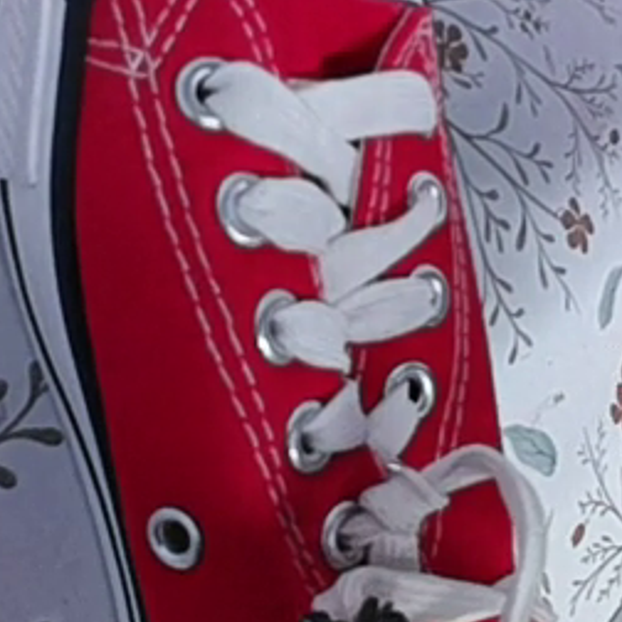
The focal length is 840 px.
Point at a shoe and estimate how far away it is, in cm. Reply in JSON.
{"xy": [218, 144], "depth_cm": 10.8}
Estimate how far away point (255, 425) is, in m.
0.10
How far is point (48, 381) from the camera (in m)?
0.13
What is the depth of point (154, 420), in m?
0.10
